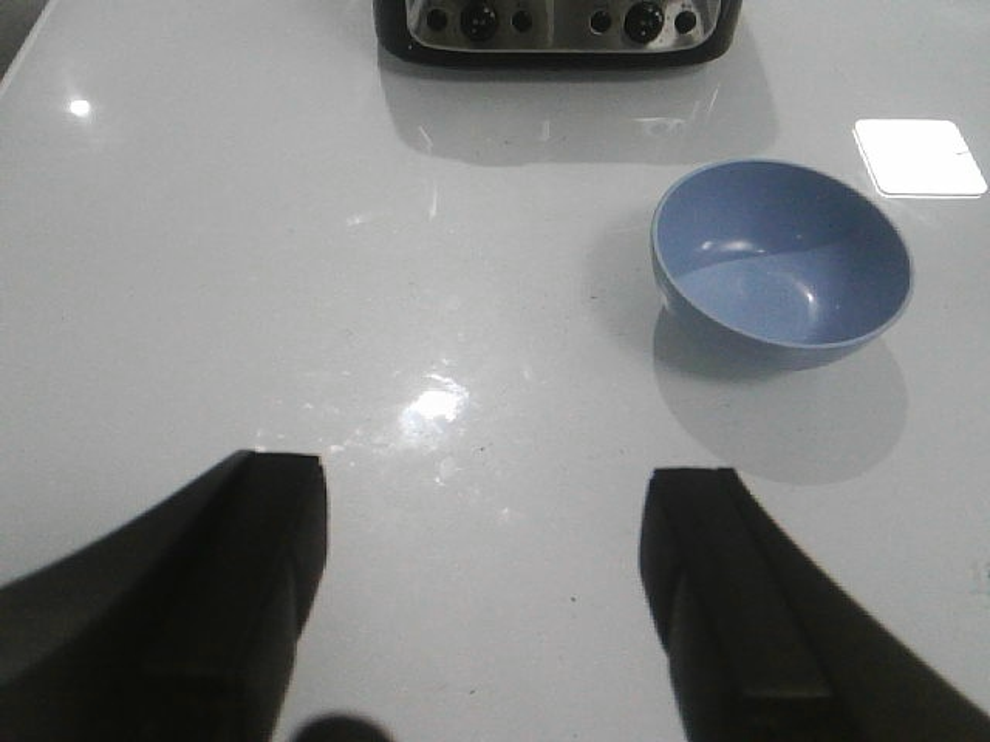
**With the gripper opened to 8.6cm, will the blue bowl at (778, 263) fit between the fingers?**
no

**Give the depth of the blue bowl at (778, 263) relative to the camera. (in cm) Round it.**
46

